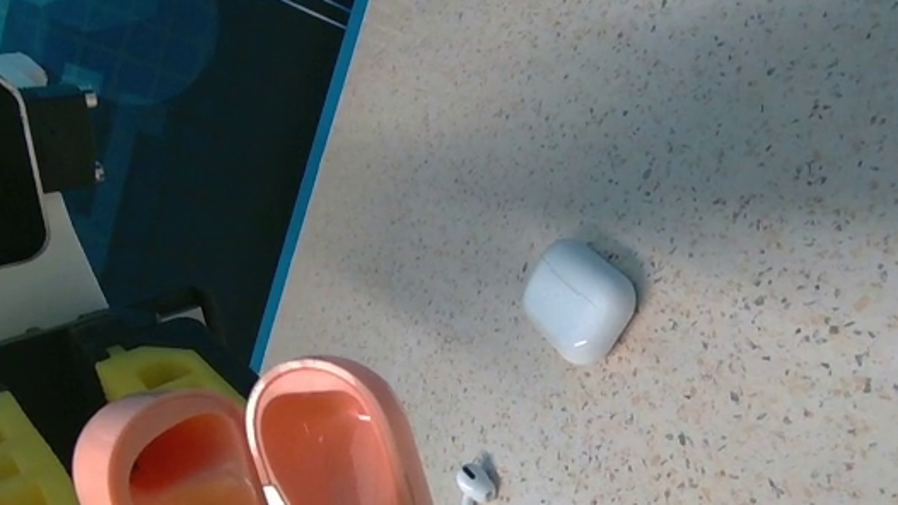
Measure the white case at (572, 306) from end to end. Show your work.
Actual span ≈ 4.4 cm
Opposite edges: (545, 339), (610, 261)
Span in pixels = sqrt((610 - 545)^2 + (339 - 261)^2) = 102 px
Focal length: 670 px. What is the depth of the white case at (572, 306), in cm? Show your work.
Depth = focal length * actual span / span in pixels = 670 * 4.4 / 102 = 28.9 cm
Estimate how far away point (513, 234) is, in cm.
37.3
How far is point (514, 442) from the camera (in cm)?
33.3
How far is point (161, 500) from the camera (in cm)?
10.2
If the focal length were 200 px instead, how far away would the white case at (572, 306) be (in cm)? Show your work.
Depth = focal length * actual span / span in pixels = 200 * 4.4 / 102 = 8.6 cm
